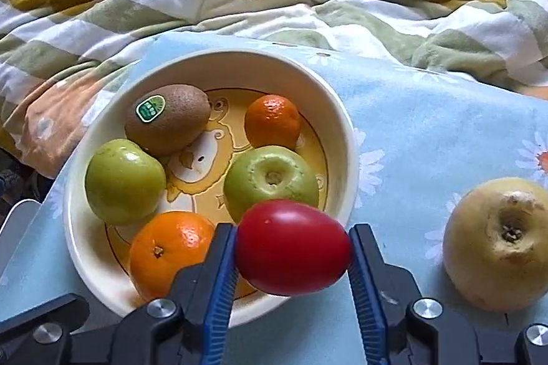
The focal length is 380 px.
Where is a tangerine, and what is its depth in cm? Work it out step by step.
Pixel: (274, 121)
Edge pixels: (244, 120), (301, 123)
Apparent size = √((301 - 244)² + (123 - 120)²) = 57 px
Physical size ≈ 3.5 cm
Distance = focal length × physical size / apparent size = 380 × 3.5 / 57 = 23.3 cm
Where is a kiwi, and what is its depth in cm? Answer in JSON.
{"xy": [166, 118], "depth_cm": 24.7}
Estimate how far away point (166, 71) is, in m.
0.280
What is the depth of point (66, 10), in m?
0.703
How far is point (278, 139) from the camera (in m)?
0.236
